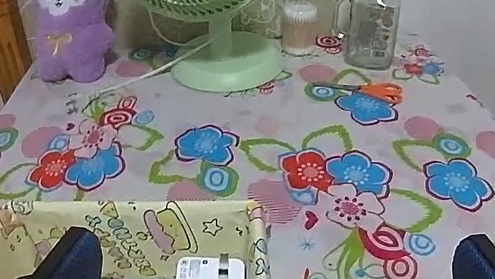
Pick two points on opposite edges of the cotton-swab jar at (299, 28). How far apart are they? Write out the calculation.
Physical size ≈ 8.7 cm
Edge pixels: (299, 1), (299, 55)
Apparent size = 55 - 1 = 54 px
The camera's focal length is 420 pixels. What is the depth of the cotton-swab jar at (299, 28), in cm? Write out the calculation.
Depth = focal length · physical size / apparent size = 420 · 8.7 / 54 = 67.7 cm
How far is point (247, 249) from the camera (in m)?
0.28
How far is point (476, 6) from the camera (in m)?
0.77
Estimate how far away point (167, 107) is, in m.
0.55
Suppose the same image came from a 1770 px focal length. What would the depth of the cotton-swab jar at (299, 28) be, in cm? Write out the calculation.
Depth = focal length · physical size / apparent size = 1770 · 8.7 / 54 = 285.2 cm
